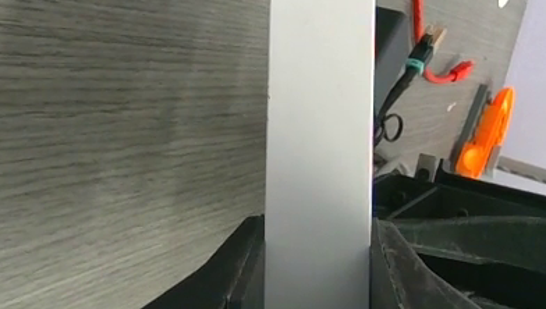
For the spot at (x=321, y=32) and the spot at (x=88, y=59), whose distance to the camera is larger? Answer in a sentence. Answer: Out of the spot at (x=321, y=32) and the spot at (x=88, y=59), the one further from the camera is the spot at (x=88, y=59).
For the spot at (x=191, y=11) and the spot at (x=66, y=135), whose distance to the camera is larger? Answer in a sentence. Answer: Out of the spot at (x=191, y=11) and the spot at (x=66, y=135), the one further from the camera is the spot at (x=191, y=11).
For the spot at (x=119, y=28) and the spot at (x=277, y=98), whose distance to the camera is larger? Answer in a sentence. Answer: Out of the spot at (x=119, y=28) and the spot at (x=277, y=98), the one further from the camera is the spot at (x=119, y=28).
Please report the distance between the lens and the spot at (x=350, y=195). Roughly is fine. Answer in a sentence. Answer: The camera sees the spot at (x=350, y=195) at a depth of 12 centimeters.
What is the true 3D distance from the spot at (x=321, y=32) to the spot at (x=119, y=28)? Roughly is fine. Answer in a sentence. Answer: Going straight from the spot at (x=321, y=32) to the spot at (x=119, y=28) covers 8 centimeters.
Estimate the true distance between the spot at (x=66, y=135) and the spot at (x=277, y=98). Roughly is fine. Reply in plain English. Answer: Straight-line distance, the spot at (x=66, y=135) to the spot at (x=277, y=98): 8 centimeters.
